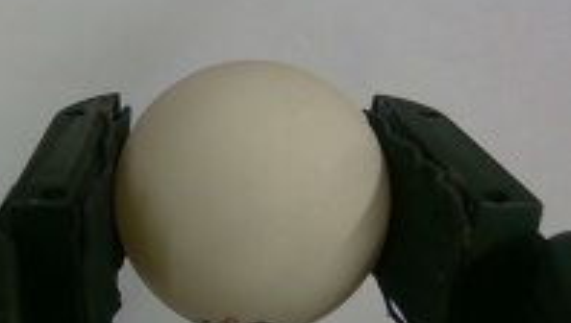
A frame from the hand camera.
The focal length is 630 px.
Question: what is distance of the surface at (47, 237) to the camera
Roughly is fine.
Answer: Estimated at 7 cm.

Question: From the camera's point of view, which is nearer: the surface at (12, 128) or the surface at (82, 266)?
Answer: That would be the surface at (82, 266).

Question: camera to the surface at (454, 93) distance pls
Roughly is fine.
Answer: About 26 cm from the camera.

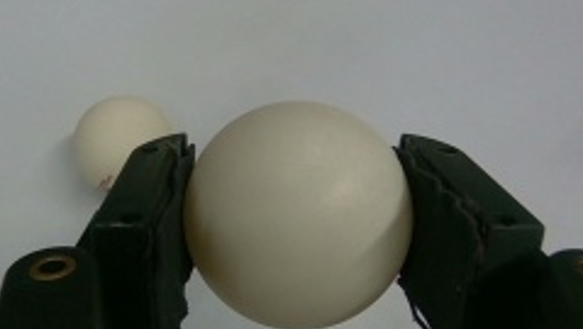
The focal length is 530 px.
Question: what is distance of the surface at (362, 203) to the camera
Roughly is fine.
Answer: Estimated at 8 cm.

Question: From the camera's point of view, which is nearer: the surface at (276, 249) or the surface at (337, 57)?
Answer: That would be the surface at (276, 249).

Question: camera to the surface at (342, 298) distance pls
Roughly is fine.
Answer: About 8 cm from the camera.

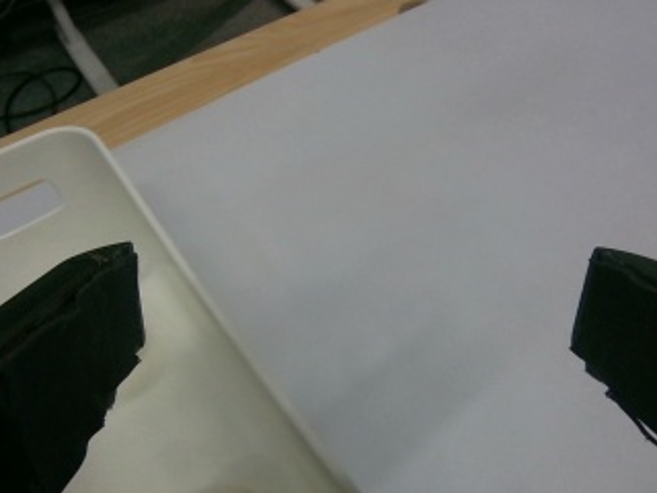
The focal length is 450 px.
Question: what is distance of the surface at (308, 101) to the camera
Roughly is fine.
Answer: Estimated at 36 cm.

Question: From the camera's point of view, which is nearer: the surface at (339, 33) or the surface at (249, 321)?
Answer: That would be the surface at (249, 321).

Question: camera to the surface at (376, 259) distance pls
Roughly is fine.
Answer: About 28 cm from the camera.

